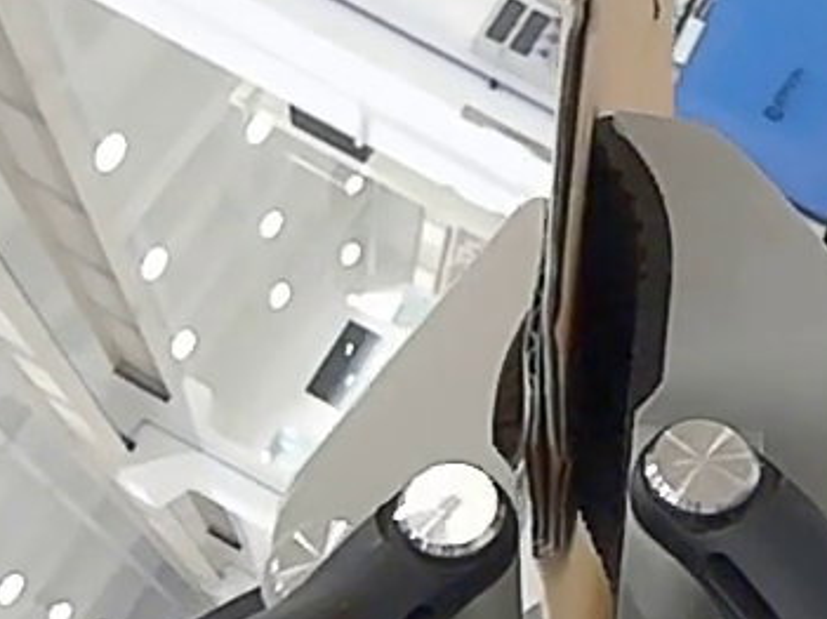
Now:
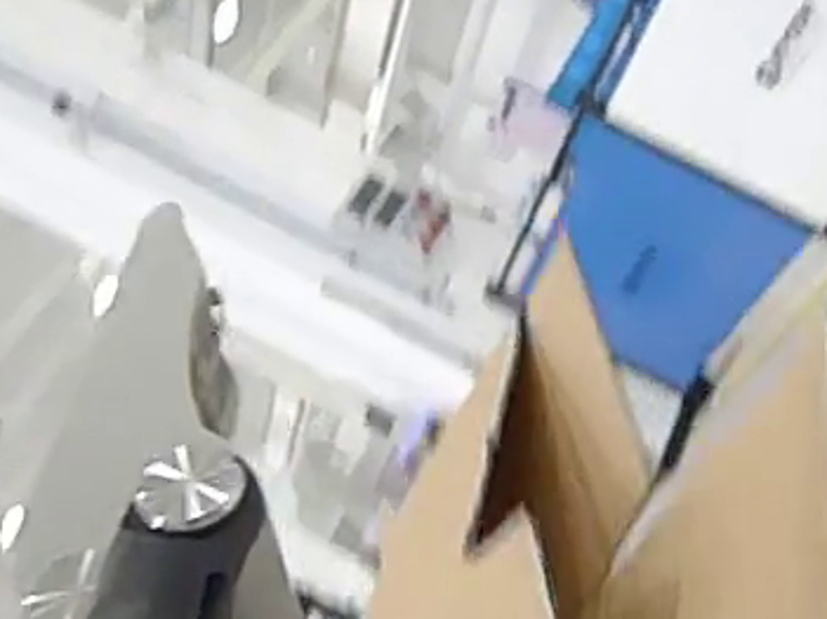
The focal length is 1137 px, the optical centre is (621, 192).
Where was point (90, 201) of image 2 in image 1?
[239, 30]
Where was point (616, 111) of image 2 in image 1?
out of view
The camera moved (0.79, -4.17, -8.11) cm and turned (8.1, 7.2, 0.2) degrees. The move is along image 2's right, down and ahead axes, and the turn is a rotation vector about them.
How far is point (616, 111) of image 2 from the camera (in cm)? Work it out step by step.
In image 1: out of view, so can't triangulate
Estimated depth: about 408.9 cm
